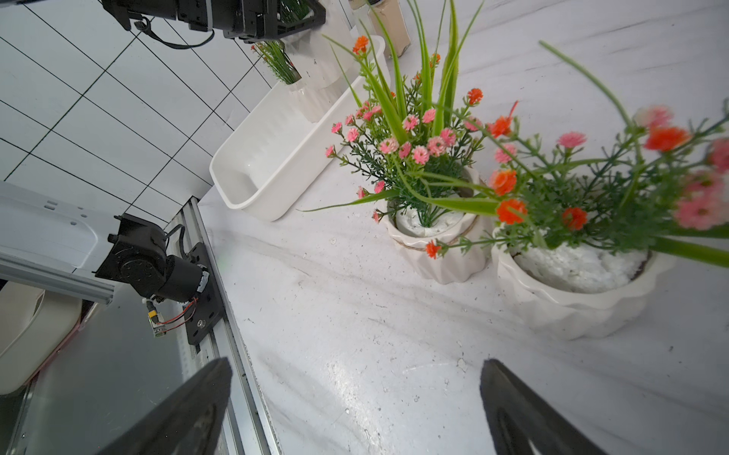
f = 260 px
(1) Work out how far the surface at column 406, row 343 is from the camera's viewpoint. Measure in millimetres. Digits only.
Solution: 245
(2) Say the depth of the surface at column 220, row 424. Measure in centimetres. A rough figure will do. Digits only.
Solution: 9
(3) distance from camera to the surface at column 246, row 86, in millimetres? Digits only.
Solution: 626
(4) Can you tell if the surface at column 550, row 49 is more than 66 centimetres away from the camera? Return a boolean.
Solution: false
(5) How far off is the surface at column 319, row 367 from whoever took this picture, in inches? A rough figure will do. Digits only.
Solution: 11
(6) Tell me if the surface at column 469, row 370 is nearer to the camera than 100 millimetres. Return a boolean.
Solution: false
